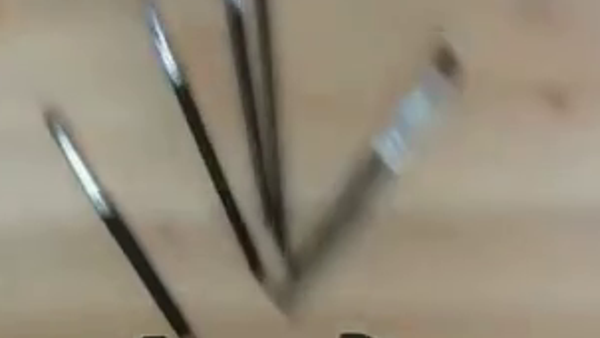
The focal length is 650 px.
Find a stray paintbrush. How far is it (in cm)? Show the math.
Position in the image: (436, 86)
Endpoints: (280, 306), (455, 57)
Size in the image = √((455 − 280)² + (306 − 57)²) = 304 px
Real size ≈ 13.5 cm
Depth = focal length × real size ÷ size in the image = 650 × 13.5 ÷ 304 = 28.9 cm
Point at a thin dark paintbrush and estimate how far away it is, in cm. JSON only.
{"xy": [56, 124], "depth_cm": 32.8}
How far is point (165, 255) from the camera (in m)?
0.328
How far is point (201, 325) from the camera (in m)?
0.331
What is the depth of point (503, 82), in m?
0.264
